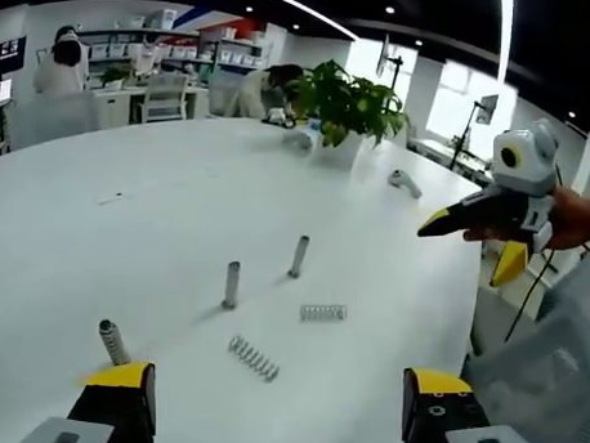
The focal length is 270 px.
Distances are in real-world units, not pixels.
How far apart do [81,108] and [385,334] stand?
1.318 m

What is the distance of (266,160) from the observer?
75.6cm

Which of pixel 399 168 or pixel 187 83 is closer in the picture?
pixel 399 168

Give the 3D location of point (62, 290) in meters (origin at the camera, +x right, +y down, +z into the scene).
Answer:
(-0.265, 0.072, 0.219)

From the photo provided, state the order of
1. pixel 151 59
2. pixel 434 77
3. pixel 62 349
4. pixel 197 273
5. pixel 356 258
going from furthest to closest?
pixel 434 77
pixel 151 59
pixel 356 258
pixel 197 273
pixel 62 349

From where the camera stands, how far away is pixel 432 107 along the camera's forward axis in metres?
4.807

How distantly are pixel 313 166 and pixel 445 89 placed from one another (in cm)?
552.0

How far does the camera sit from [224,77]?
1.987 metres

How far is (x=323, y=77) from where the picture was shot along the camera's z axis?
769 millimetres

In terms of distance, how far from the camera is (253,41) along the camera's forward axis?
5539 mm

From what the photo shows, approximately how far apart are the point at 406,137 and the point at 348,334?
3503mm

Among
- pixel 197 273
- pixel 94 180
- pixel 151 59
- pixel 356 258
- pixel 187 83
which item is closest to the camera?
pixel 197 273

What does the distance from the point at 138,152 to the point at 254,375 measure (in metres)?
0.657

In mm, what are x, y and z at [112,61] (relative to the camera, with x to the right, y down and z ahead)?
(-3407, -3197, 3681)

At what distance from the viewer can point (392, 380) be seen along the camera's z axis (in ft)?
0.765

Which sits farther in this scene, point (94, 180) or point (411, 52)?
point (411, 52)

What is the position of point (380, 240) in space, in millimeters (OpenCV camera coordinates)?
(160, 33, 492)

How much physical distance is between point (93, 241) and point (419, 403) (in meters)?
0.401

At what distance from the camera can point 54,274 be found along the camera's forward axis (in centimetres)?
23.2

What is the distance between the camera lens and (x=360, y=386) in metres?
0.221

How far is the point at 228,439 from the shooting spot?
0.153m

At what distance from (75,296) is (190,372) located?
162 mm

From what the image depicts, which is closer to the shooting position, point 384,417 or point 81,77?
point 384,417
